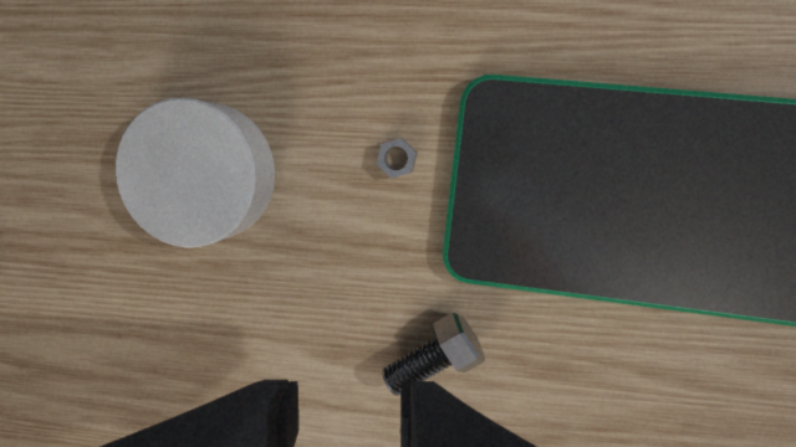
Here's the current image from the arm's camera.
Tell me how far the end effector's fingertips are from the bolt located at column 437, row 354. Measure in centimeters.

approx 6.9 centimeters

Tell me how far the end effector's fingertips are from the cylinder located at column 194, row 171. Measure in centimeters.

approx 10.5 centimeters

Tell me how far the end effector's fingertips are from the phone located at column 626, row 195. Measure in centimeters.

approx 11.5 centimeters

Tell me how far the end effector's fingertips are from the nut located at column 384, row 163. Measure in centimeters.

approx 9.1 centimeters

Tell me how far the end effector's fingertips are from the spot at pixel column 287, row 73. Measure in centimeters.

approx 12.5 centimeters

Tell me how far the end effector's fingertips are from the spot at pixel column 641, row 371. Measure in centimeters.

approx 12.2 centimeters

